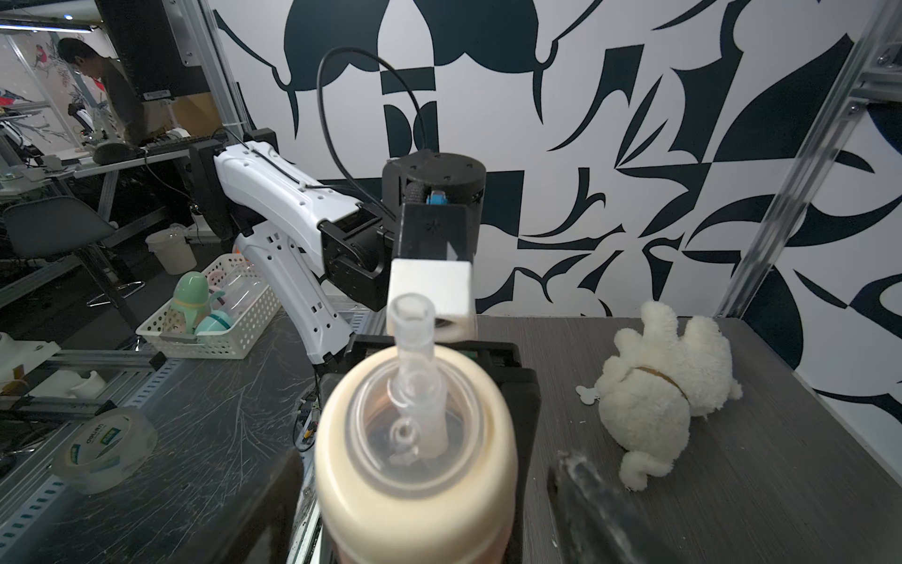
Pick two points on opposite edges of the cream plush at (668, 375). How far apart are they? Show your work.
Real size ≈ 23.0 cm
Edges: (611, 435), (716, 325)
Size in the image = √((716 − 611)² + (435 − 325)²) = 152 px
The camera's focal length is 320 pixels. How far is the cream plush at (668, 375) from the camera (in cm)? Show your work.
Depth = focal length × real size ÷ size in the image = 320 × 23.0 ÷ 152 = 48.4 cm
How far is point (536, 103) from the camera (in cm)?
55.3
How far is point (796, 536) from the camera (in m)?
0.373
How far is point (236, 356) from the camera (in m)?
0.662
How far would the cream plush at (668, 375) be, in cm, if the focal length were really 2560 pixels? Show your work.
Depth = focal length × real size ÷ size in the image = 2560 × 23.0 ÷ 152 = 387.4 cm
